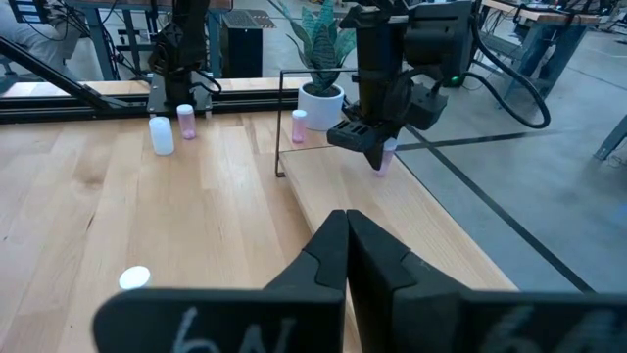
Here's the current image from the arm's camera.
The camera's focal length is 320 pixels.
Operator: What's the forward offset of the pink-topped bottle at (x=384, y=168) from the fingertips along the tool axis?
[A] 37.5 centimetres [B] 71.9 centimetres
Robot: [A] 37.5 centimetres
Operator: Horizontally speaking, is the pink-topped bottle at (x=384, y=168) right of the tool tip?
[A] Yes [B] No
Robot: [A] Yes
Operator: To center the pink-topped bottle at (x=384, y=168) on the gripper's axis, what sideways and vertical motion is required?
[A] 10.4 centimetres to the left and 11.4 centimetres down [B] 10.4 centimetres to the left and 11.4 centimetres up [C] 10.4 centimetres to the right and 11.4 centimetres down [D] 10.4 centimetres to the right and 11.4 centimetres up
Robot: [C] 10.4 centimetres to the right and 11.4 centimetres down
